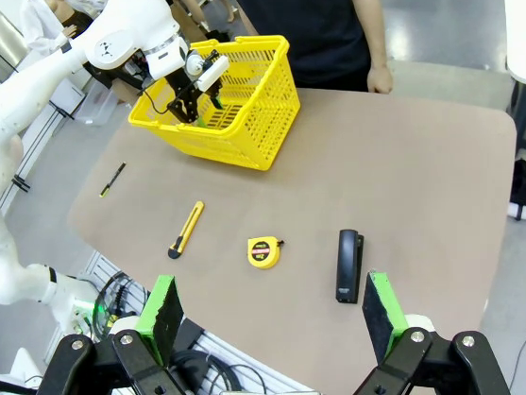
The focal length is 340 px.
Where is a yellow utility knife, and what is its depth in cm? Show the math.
Position in the image: (177, 249)
Endpoints: (171, 257), (203, 203)
Size in pixels = sqrt((203 - 171)**2 + (257 - 203)**2) = 63 px
True size ~ 14.1 cm
Distance = focal length * true size / size in pixels = 340 * 14.1 / 63 = 76.1 cm
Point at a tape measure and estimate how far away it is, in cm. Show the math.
Position in the image: (263, 250)
Endpoints: (247, 252), (279, 252)
Size in pixels = 279 - 247 = 32 px
True size ~ 6.1 cm
Distance = focal length * true size / size in pixels = 340 * 6.1 / 32 = 64.8 cm
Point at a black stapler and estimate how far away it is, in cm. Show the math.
Position in the image: (350, 241)
Endpoints: (346, 303), (351, 230)
Size in pixels = sqrt((351 - 346)**2 + (303 - 230)**2) = 73 px
True size ~ 11.6 cm
Distance = focal length * true size / size in pixels = 340 * 11.6 / 73 = 54.0 cm
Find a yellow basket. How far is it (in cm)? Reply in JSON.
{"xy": [244, 134], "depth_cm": 61.4}
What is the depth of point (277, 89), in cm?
67.1
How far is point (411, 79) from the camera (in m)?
1.83
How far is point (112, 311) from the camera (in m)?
0.90
